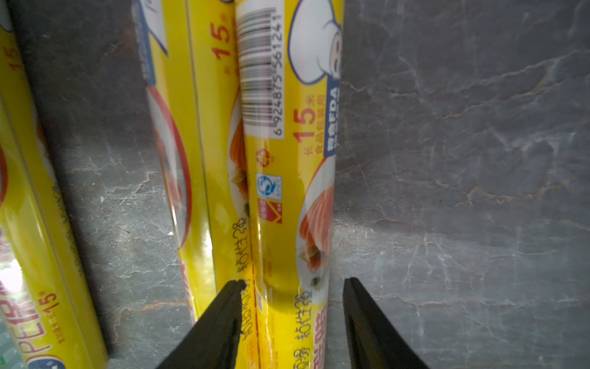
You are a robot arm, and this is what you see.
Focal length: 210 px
The fingertips would draw level with the yellow plastic-wrap roll at column 46, row 303 after a forward move of 24 mm.
Relative to the jaws, the side-to-side position of the yellow plastic-wrap roll at column 46, row 303 is 163 mm to the left.
In the eye-in-hand camera, the up/down gap between the gripper's aim and the yellow plastic-wrap roll at column 46, row 303 is 42 mm down.
